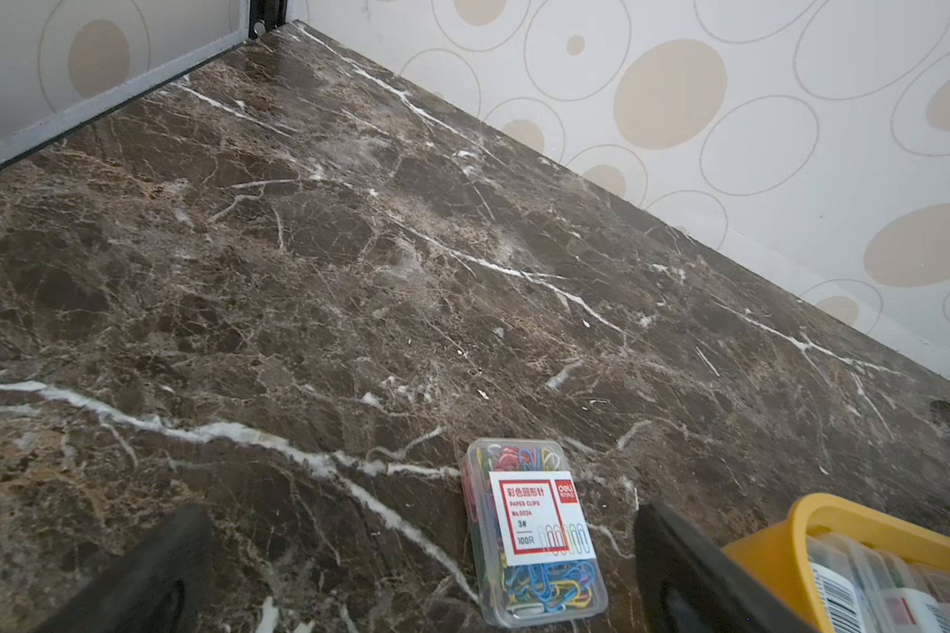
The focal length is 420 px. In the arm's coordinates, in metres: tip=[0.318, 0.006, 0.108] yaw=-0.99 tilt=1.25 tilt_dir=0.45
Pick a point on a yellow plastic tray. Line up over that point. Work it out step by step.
Yellow plastic tray: pixel (772, 552)
Where the gripper would land: (324, 606)
Error right in the image ≈ 0.189 m
Error up in the image ≈ 0.020 m
Image right, in the arm's axes = (cos(yaw), sin(yaw)) = (cos(-0.99), sin(-0.99)) = (0.549, -0.836)
Image up, in the arm's axes = (-sin(yaw), cos(yaw)) = (0.836, 0.549)
Move = error right · image right + error up · image up = 0.189 · (0.549, -0.836) + 0.020 · (0.836, 0.549) = (0.120, -0.147) m
Goal = tip + move = (0.318, 0.006) + (0.120, -0.147) = (0.438, -0.141) m
Length of the move = √(0.120² + (-0.147)²) = 0.190 m
Lined up to begin with (within 0.02 m)? 0.190 ≥ 0.02, so no
